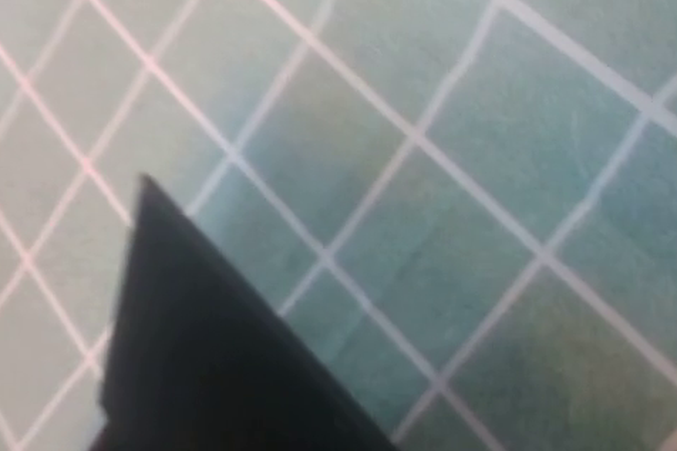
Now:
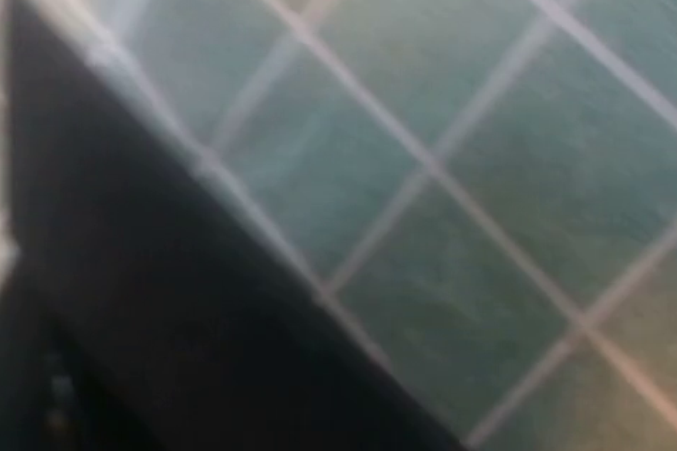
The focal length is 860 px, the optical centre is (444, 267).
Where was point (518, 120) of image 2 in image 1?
[516, 349]
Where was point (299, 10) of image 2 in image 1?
[328, 244]
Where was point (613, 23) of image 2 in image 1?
[597, 269]
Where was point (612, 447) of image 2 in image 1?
out of view
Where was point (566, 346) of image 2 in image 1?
out of view
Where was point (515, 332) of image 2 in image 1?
out of view
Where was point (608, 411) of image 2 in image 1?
out of view
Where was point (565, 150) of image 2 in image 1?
[558, 378]
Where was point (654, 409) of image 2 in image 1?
out of view
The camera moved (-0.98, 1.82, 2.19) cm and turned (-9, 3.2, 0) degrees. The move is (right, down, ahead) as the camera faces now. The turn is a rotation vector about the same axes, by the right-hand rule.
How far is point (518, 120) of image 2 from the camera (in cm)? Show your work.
Same point in image 1: (516, 349)
Lens distortion: small
Without the rotation = (516, 349) rotated by (9, -3.2, 0) degrees = (468, 214)
Disparity in y = 214 - 120 = 94 px
Pixels from centre = 214 - 267 = -53 px
Depth = (focal length * move down - pixels from centre * move ahead) / disparity = (860 * 1.82 - (-53) * 2.19) / 94 = (1565.2 - (-116.07)) / 94 = 1681.27 / 94 = 17.9 cm
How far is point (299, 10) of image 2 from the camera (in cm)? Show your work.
Same point in image 1: (328, 244)
Lens distortion: small
Without the rotation = (328, 244) rotated by (9, -3.2, 0) degrees = (276, 106)
Disparity in y = 106 - 10 = 96 px
Pixels from centre = 106 - 267 = -161 px
Depth = (focal length * move down - pixels from centre * move ahead) / disparity = (860 * 1.82 - (-161) * 2.19) / 96 = (1565.2 - (-352.59)) / 96 = 1917.79 / 96 = 20.0 cm
